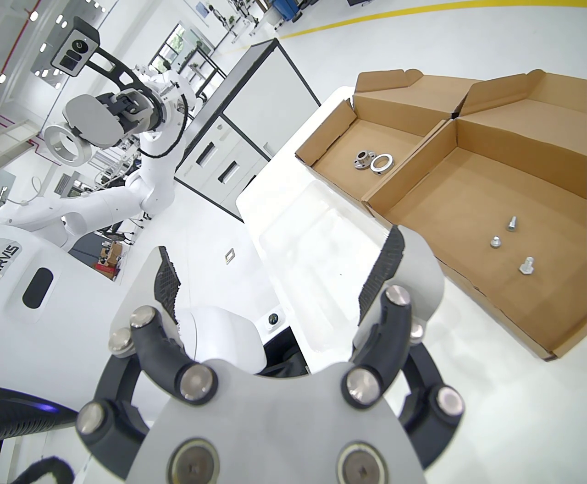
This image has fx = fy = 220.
Q: Estimate the distance between the camera and the flanged hub at <362, 161>. (in inches)
A: 20.9
Q: Which object lies further away from the lens, point <169, 284> or point <118, 50>?
A: point <118, 50>
Q: Looking at this photo, is point <61, 321> or point <145, 451> farther from where the picture was taken?
A: point <61, 321>
Q: How far does the camera sit from point <309, 289> in inches?
A: 19.1
Q: Range to point <237, 68> in inches?
A: 39.6
